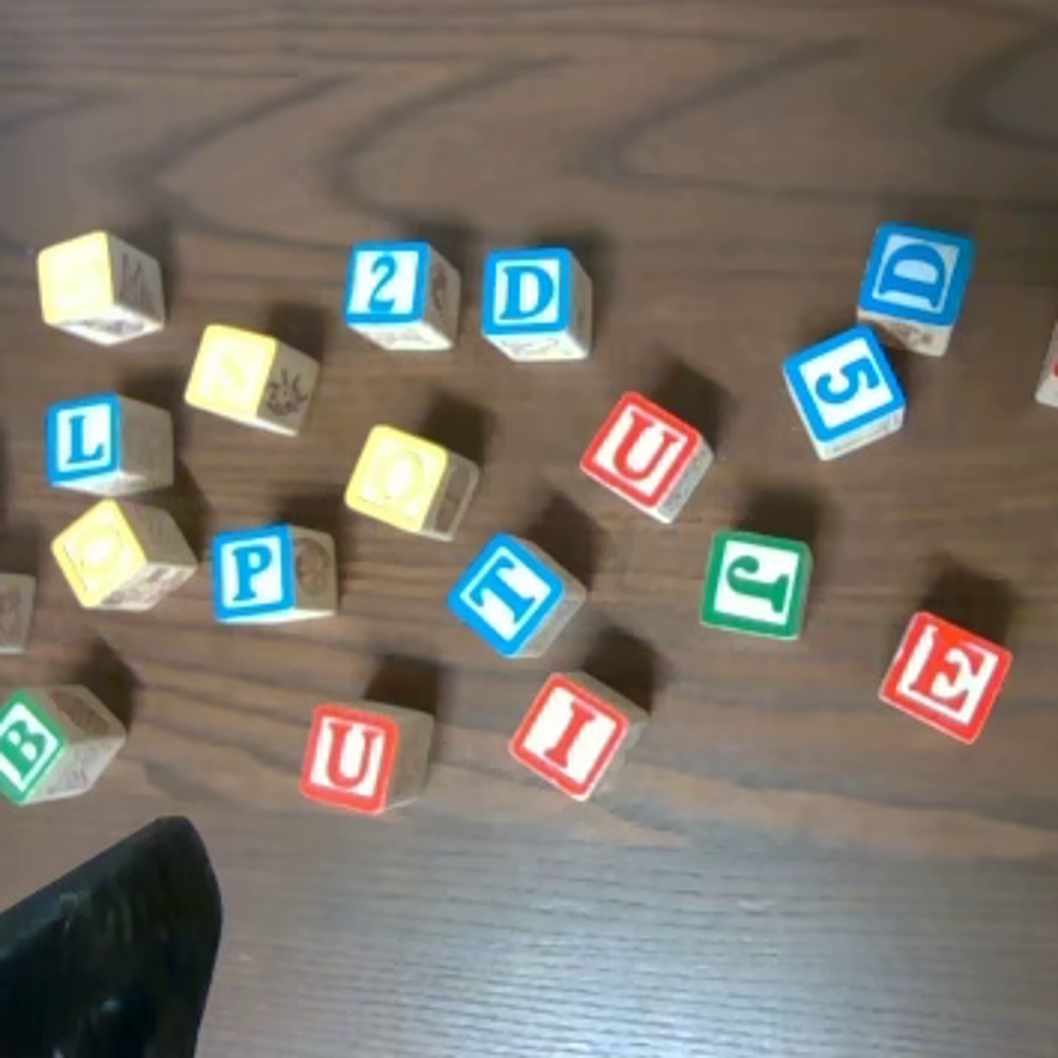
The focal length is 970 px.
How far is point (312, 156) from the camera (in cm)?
38.7
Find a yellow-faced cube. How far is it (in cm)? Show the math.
Location: (252, 375)
Edges: (240, 418), (267, 336)
Apparent span = √((267 - 240)² + (418 - 336)²) = 86 px
Actual span ≈ 3.1 cm
Distance from the camera = focal length × actual span / apparent span = 970 × 3.1 / 86 = 35.0 cm
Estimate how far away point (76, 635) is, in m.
0.376
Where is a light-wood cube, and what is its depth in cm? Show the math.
Location: (121, 551)
Edges: (95, 505), (151, 604)
Apparent span = √((151 - 95)² + (604 - 505)²) = 114 px
Actual span ≈ 4.1 cm
Distance from the camera = focal length × actual span / apparent span = 970 × 4.1 / 114 = 34.9 cm
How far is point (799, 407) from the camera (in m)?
0.335
